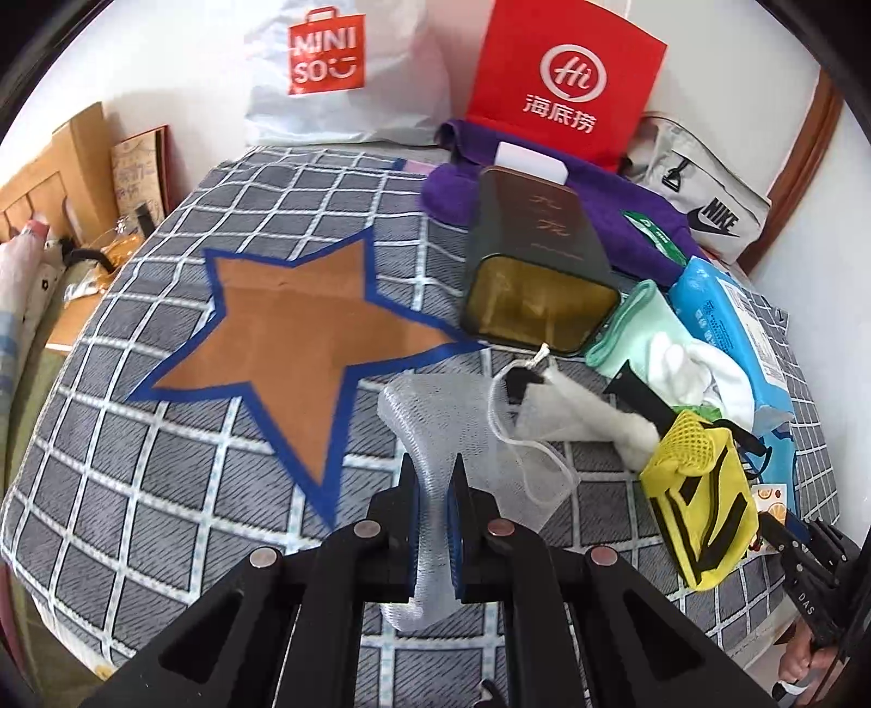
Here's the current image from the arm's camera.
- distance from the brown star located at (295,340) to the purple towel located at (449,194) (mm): 164
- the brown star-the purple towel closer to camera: brown star
